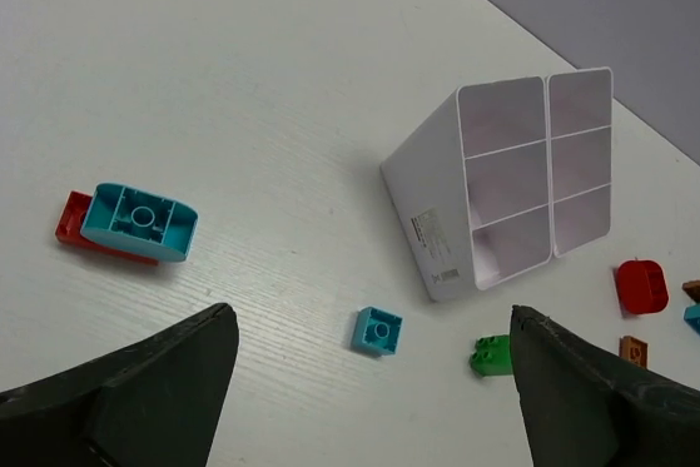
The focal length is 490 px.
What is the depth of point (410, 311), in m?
0.445
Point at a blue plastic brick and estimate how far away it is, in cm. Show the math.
Location: (129, 219)
Endpoints: (131, 252), (148, 193)
Apparent span = √((148 - 131)² + (252 - 193)²) = 61 px
Physical span ≈ 4.1 cm
Depth = focal length × physical span / apparent span = 490 × 4.1 / 61 = 32.9 cm
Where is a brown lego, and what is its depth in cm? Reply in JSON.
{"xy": [633, 349], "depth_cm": 55.7}
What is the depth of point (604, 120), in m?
0.461
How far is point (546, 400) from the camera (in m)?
0.114
